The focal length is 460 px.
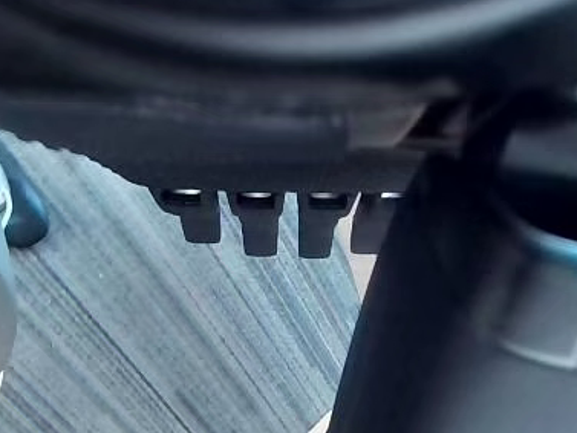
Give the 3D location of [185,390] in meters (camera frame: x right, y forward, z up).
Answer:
(-0.146, 0.610, -0.245)

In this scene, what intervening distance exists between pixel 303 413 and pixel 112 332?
0.338 meters

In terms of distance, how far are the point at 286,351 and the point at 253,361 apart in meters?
0.061

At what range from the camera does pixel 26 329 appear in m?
0.518

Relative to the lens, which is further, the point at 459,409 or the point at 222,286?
the point at 222,286

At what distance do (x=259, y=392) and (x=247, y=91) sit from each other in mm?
684

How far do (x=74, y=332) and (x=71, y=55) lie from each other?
576mm

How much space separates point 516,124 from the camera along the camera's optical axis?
4.5 centimetres

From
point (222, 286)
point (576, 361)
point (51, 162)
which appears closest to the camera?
point (576, 361)

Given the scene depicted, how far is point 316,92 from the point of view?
47 mm

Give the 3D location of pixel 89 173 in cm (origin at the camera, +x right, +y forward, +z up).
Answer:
(-23.8, 56.3, 4.9)

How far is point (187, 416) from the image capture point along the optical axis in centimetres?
60.9

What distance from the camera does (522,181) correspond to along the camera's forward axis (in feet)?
0.147

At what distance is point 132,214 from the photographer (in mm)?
586

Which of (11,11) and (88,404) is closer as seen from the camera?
(11,11)

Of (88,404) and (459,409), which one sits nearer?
(459,409)

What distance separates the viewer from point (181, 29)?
1.69 inches

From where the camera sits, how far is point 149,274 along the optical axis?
593 mm

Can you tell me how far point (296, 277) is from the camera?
2.328 feet

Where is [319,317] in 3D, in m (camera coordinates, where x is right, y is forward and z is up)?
(0.050, 0.729, -0.166)

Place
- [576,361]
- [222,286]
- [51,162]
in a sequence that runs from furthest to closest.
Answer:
[222,286] → [51,162] → [576,361]

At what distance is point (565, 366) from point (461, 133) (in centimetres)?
2.6
